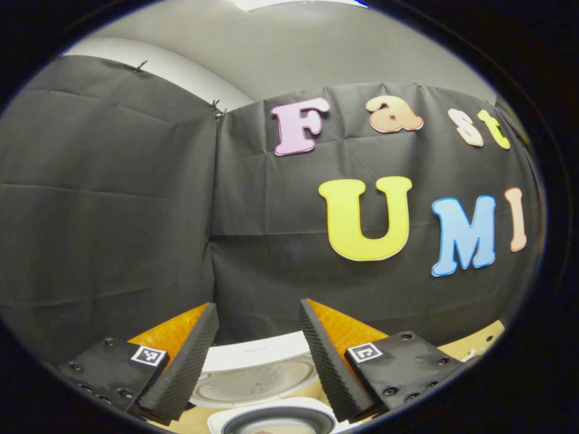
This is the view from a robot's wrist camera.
nearest to cam (point x=228, y=135|point x=224, y=84): Point x=228, y=135
estimated 3D distance, point x=230, y=326 to point x=184, y=273: 391 millimetres
point x=184, y=273 depth value: 731 millimetres
point x=363, y=155 camera range: 713 millimetres
estimated depth of point x=292, y=316: 704 millimetres
est. distance point x=186, y=208 to point x=228, y=135: 584 millimetres
point x=186, y=208 range from camera: 802 millimetres
point x=230, y=326 camera range: 787 millimetres
